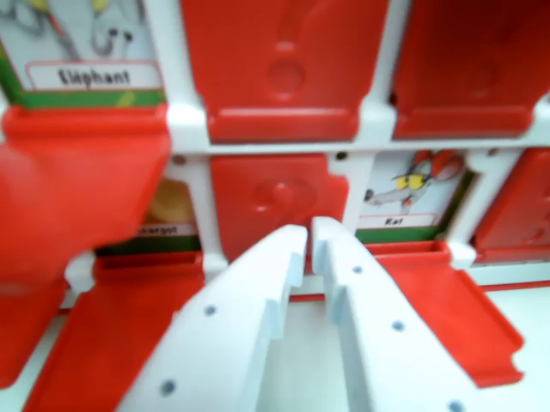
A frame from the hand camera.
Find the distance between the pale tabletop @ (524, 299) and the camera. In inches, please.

3.8 in

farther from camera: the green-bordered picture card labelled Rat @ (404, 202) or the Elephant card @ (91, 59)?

The green-bordered picture card labelled Rat

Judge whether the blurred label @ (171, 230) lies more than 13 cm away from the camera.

No

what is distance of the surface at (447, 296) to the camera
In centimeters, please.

6.7 cm

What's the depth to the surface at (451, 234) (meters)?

0.076 m

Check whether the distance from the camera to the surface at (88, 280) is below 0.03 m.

No

